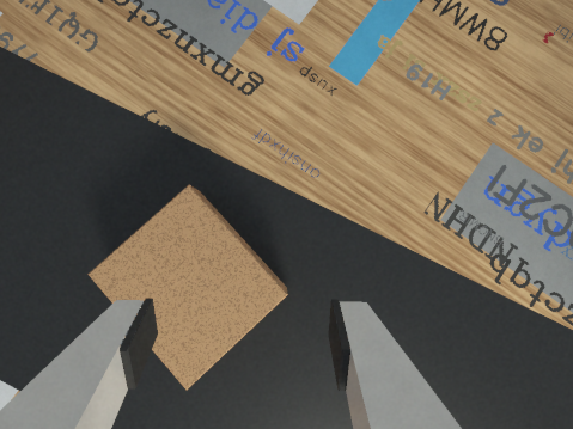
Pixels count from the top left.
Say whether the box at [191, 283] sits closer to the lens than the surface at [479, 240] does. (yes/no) yes
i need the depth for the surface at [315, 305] approximately 0.261 metres
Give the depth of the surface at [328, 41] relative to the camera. approximately 0.275 metres
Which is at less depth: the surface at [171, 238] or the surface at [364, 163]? the surface at [171, 238]
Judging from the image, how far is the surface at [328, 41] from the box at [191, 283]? approximately 0.203 metres
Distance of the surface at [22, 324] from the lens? approximately 0.255 metres
